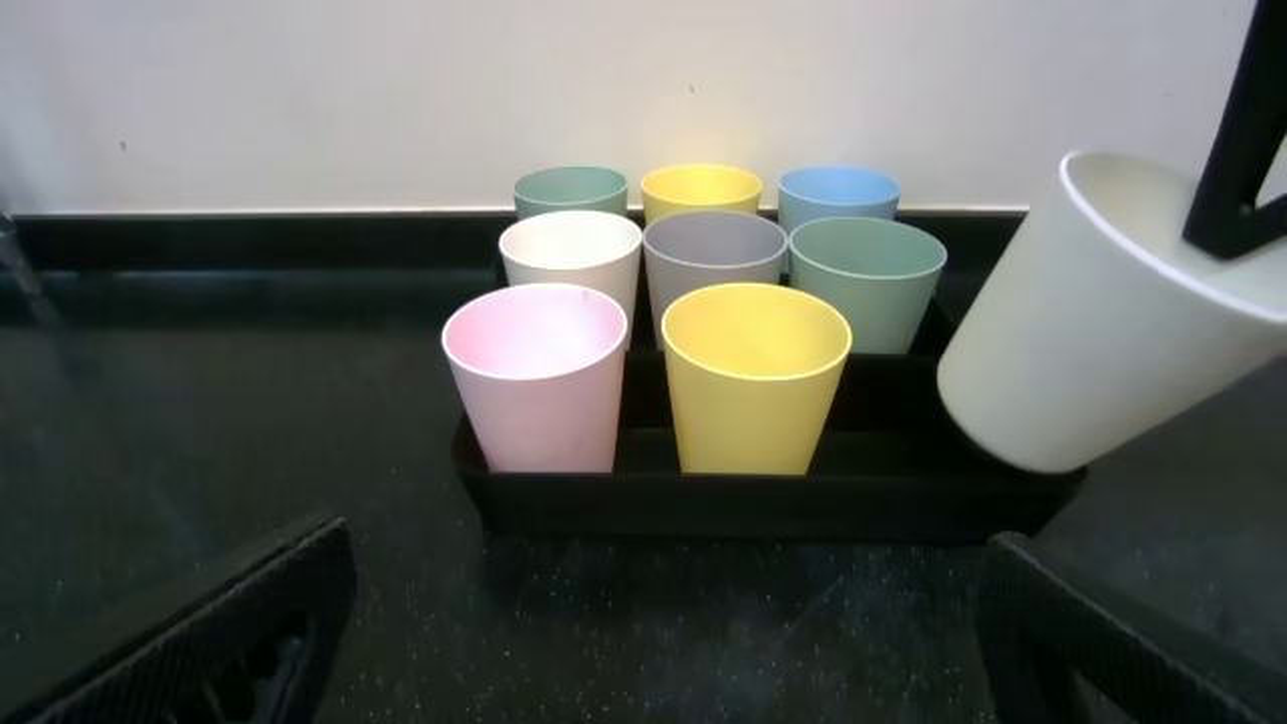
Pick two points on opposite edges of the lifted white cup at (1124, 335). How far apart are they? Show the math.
Real span ≈ 8.7 cm
Endpoints: (1041, 471), (1183, 240)
Span in the image = √((1183 - 1041)² + (471 - 240)²) = 271 px
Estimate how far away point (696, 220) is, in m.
0.38
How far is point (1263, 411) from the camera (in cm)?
35.4
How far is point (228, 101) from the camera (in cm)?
48.7
